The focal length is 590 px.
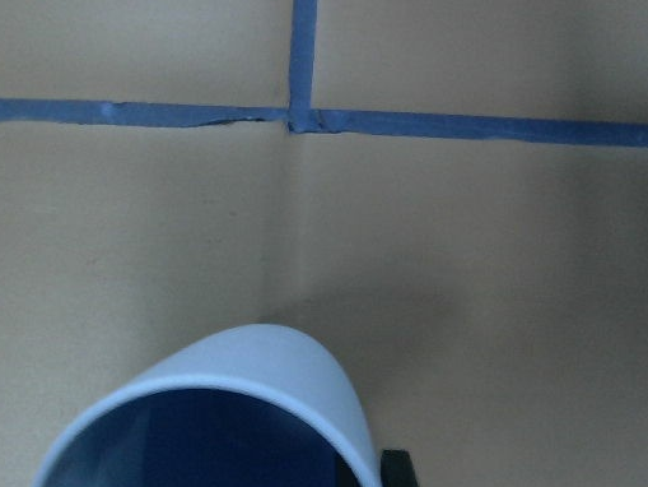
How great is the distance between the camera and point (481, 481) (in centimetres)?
23.2

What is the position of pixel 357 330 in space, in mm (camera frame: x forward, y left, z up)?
(237, -13, -35)

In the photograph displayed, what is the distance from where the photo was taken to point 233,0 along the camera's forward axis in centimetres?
24.7

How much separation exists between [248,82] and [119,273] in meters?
0.094

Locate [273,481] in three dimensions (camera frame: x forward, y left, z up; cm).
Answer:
(21.8, 1.9, -8.9)

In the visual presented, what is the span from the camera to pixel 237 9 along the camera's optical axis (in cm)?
24.7

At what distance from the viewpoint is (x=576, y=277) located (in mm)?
238

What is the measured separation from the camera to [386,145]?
24.2cm

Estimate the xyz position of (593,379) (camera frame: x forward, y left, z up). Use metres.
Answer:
(0.235, -0.110, -0.055)

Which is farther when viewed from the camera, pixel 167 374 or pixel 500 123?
pixel 500 123

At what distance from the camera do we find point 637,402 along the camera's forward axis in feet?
0.768

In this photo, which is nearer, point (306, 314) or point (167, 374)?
point (167, 374)

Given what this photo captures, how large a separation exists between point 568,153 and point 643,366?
0.092m

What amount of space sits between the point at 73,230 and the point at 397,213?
132 mm

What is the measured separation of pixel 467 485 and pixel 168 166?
177 mm

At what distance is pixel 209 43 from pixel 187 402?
0.470 feet

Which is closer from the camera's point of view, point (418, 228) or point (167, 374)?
point (167, 374)

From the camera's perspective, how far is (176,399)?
0.684 feet

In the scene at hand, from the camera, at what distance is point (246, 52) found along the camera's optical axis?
0.806ft

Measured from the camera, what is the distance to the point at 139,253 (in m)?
0.240

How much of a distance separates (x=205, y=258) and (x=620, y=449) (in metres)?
0.185
